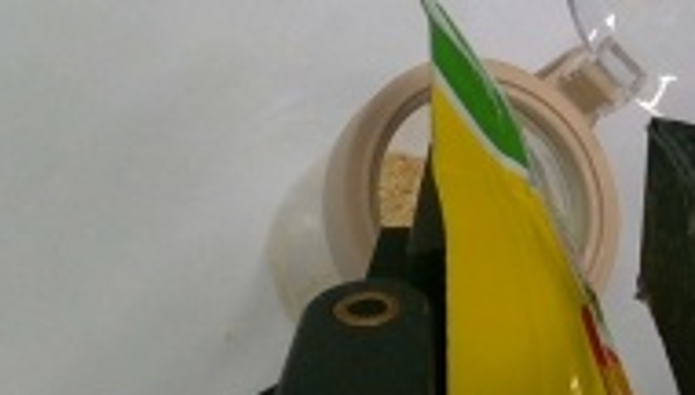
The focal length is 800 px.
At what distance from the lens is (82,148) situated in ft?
0.889

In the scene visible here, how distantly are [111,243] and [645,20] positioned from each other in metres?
0.175

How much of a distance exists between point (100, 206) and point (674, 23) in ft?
0.599

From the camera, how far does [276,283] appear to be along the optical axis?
10.90 inches

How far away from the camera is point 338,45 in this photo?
0.302 metres

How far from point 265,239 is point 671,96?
143 mm

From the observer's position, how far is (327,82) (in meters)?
0.297

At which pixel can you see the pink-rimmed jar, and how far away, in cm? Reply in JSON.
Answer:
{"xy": [583, 166], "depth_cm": 21.3}

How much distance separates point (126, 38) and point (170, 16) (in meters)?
0.017

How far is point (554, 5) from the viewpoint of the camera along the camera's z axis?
333mm

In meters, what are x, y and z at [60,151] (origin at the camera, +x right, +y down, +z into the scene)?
(-0.088, -0.015, 0.269)

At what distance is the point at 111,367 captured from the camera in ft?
0.848

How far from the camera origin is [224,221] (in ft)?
0.908

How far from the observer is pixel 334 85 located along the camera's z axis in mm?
298

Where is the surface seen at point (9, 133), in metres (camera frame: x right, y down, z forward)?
(-0.101, -0.020, 0.266)

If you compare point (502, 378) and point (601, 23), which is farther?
point (601, 23)

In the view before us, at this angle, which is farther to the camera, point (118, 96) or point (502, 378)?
point (118, 96)

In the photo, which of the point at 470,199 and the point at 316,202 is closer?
the point at 470,199
